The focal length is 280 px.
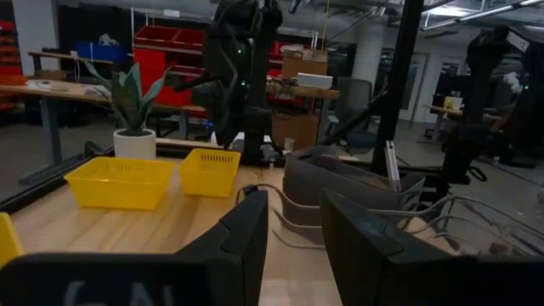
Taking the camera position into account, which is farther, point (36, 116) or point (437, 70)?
point (437, 70)

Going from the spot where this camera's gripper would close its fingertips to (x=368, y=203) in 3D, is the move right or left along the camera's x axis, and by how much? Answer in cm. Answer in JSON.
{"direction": "right", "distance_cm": 11.9}

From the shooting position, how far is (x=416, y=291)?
0.162ft

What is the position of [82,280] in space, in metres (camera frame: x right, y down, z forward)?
(-0.024, 0.015, 0.034)

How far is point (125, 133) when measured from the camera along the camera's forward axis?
0.69m

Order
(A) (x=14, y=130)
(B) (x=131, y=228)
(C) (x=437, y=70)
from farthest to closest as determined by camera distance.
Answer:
(C) (x=437, y=70), (A) (x=14, y=130), (B) (x=131, y=228)

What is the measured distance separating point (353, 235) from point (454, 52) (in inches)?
234.70

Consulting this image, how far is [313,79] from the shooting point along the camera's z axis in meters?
2.37

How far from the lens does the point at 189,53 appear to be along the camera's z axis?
3.64 meters

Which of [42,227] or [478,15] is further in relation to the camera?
[478,15]

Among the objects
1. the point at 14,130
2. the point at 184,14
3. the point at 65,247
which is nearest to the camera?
the point at 65,247

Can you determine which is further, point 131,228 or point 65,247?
point 131,228

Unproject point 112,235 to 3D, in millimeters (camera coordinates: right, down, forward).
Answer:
(-247, 123, 418)

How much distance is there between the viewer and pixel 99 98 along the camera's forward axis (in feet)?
6.96

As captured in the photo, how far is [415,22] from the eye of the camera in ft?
2.20

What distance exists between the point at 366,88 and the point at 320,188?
10.004 feet

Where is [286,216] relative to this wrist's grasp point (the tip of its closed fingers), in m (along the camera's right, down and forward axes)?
(0.013, 0.090, 0.384)

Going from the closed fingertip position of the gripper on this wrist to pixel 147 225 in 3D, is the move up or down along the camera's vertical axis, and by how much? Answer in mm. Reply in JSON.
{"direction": "down", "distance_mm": 98}

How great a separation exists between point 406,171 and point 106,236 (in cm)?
78.2

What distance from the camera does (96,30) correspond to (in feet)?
13.69

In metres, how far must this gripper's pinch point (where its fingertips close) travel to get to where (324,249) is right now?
0.40

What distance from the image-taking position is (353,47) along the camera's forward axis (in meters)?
4.84

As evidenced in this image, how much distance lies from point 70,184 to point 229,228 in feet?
1.70

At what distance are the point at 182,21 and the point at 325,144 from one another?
4.37m

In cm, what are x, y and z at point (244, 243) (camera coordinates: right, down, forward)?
(-0.7, 2.0, 6.3)

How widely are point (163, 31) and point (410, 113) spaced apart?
4292 mm

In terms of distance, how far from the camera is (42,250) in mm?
367
